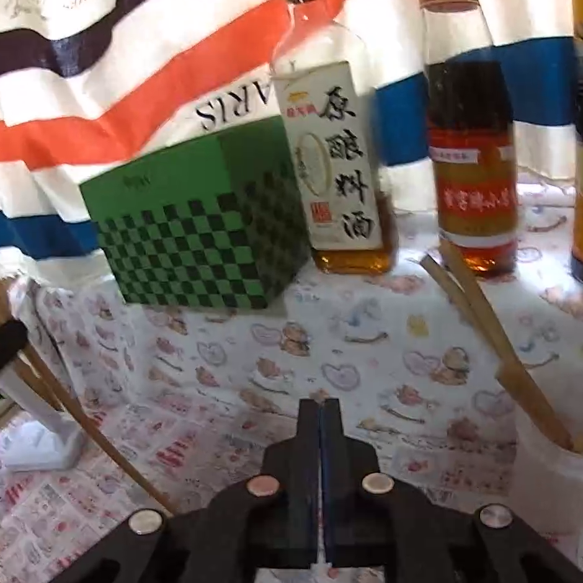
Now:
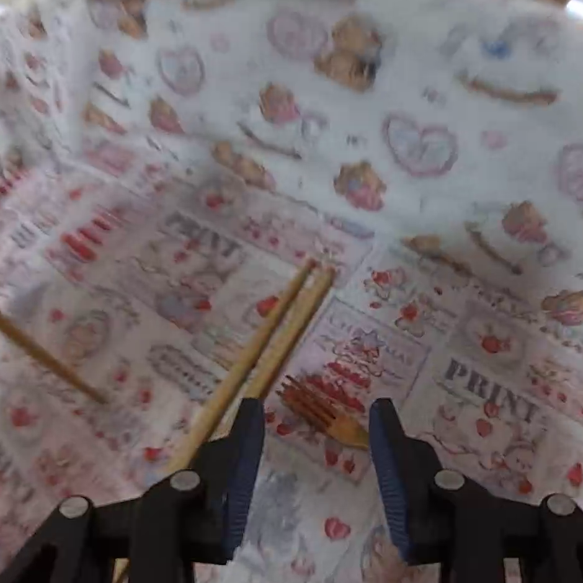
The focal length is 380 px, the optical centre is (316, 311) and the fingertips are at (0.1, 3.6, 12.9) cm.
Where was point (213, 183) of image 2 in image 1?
[244, 415]
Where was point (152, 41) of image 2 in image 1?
[192, 337]
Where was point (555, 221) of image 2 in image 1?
[422, 389]
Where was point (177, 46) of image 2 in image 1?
[207, 341]
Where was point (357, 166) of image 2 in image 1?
[317, 392]
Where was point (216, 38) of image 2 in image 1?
[227, 337]
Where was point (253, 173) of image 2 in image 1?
[265, 405]
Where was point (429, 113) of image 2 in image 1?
[338, 359]
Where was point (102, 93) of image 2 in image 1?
[161, 362]
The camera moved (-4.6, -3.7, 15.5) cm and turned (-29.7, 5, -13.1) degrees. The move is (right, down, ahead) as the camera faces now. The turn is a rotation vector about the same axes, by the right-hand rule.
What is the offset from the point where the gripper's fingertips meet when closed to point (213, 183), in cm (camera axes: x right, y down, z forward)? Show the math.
Same point in image 1: (244, 415)
Lens distortion: small
Without the rotation = (244, 415) rotated by (29.7, -5, 13.1) degrees = (209, 191)
Disparity in y = 191 - 183 = 8 px, too small to triangulate
Depth by eye ~ 22.6 cm
Right of the camera ~ -6.6 cm
Down from the camera ~ -8.1 cm
Offset = (right, down, depth) - fingertips = (-6.6, -8.1, 22.6) - (0.1, 3.6, 12.9) = (-6.7, -11.7, 9.7) cm
Would the fingertips close on that exact spot? no
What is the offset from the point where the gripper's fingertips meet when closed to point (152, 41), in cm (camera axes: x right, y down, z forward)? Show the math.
Same point in image 1: (192, 337)
Lens distortion: too large to triangulate
Depth by eye ~ 15.5 cm
Right of the camera ~ -9.0 cm
Down from the camera ~ -14.8 cm
Offset = (right, down, depth) - fingertips = (-9.0, -14.8, 15.5) - (0.1, 3.6, 12.9) = (-9.1, -18.4, 2.6) cm
Would the fingertips close on that exact spot? no
